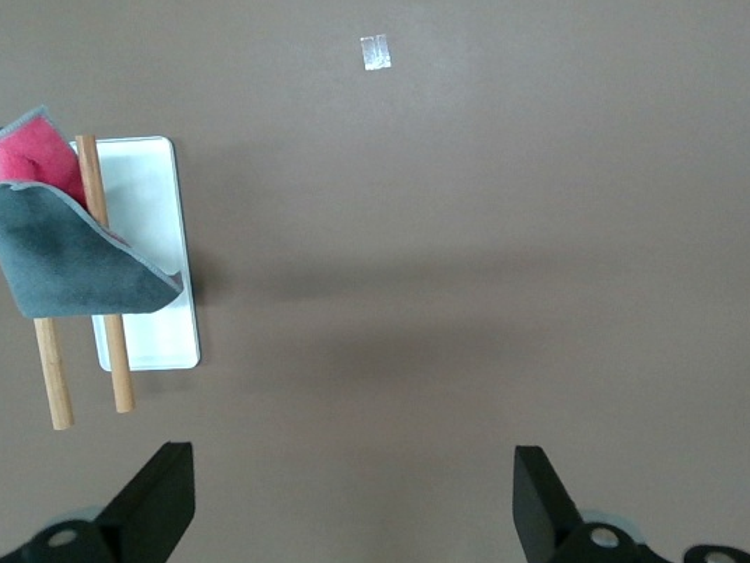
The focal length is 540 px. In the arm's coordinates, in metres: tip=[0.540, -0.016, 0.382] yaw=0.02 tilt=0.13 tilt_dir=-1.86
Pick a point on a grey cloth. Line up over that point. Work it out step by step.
Grey cloth: at (67, 268)
Going straight down, the gripper lands at: (395, 229)
Gap right in the image ≈ -0.250 m
Gap up in the image ≈ -0.001 m
Image right, in the arm's axes = (cos(yaw), sin(yaw)) = (cos(0.02), sin(0.02)) = (1.000, 0.020)
Image up, in the arm's axes = (-sin(yaw), cos(yaw)) = (-0.020, 1.000)
Move = gap right · image right + gap up · image up = -0.250 · (1.000, 0.020) + (-0.001) · (-0.020, 1.000) = (-0.250, -0.006) m
Target = tip + move = (0.540, -0.016) + (-0.250, -0.006) = (0.290, -0.022) m
Distance to move = √((-0.250)² + (-0.006)²) = 0.250 m
Lined up to begin with (within 0.02 m)? 0.250 ≥ 0.02, so no
